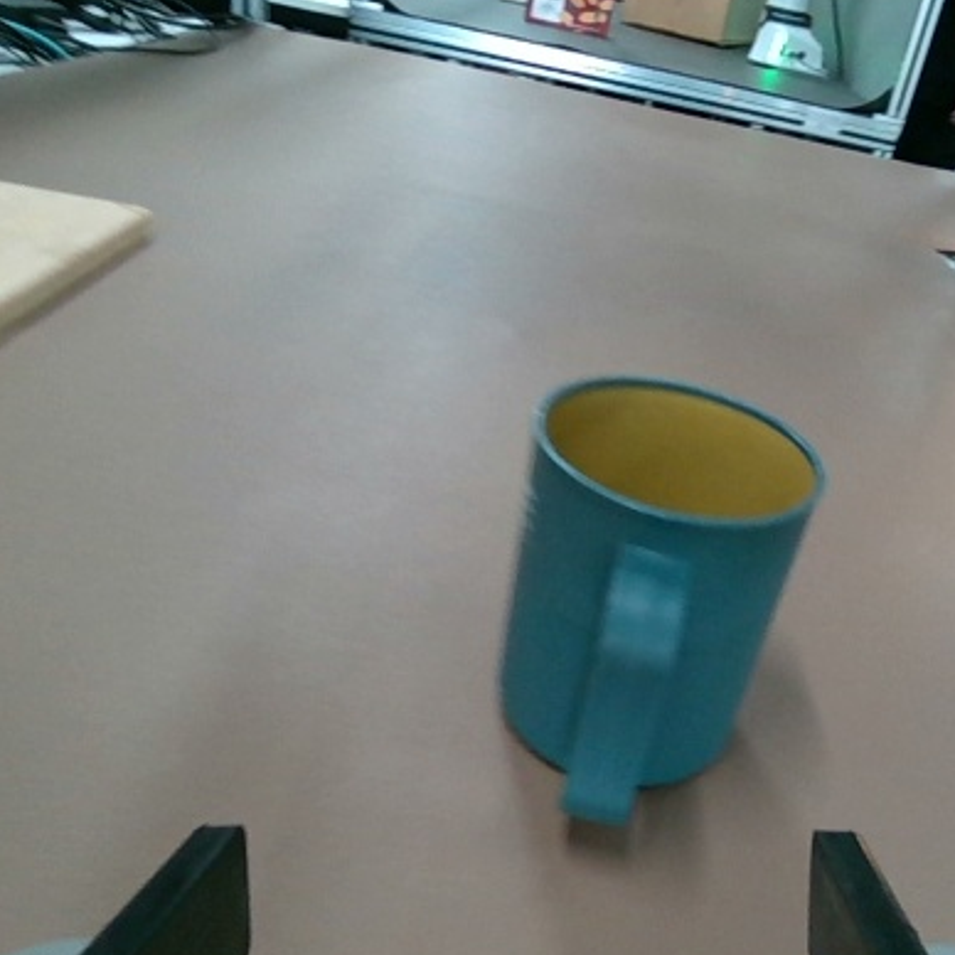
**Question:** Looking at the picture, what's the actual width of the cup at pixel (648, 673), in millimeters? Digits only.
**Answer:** 70

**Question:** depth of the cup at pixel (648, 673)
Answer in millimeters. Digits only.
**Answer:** 220

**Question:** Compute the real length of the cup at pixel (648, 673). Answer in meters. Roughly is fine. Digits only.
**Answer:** 0.12

